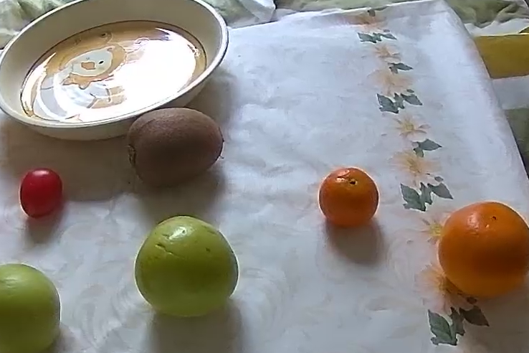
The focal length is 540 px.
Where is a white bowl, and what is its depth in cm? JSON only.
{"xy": [188, 16], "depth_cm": 43.2}
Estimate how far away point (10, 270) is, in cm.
25.6
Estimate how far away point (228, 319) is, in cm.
29.0
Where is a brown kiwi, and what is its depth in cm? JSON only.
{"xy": [173, 145], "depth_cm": 32.3}
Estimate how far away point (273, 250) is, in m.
0.317
